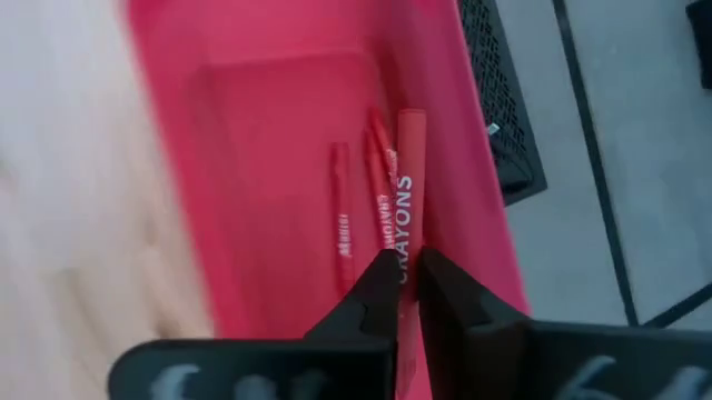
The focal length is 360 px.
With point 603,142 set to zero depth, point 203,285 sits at -131.8 centimeters.
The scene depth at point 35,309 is 15.1 centimeters.
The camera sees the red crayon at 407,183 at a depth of 10.3 centimeters.
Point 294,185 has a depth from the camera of 19.3 centimeters.
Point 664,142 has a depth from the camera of 164.5 centimeters.
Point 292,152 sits 19.3 centimeters from the camera.
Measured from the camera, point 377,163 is 20.5 centimeters away.
